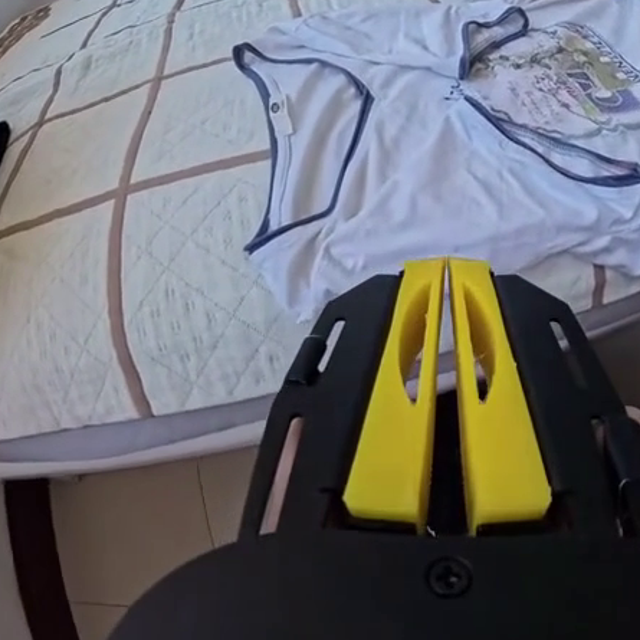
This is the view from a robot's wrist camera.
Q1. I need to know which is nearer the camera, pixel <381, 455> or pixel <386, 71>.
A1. pixel <381, 455>

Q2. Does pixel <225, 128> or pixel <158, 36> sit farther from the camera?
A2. pixel <158, 36>

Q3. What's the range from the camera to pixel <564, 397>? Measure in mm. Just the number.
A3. 70

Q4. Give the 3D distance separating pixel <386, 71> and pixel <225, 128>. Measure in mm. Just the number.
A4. 152

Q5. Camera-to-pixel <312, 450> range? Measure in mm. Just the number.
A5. 75

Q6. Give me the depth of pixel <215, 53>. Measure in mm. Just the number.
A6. 401

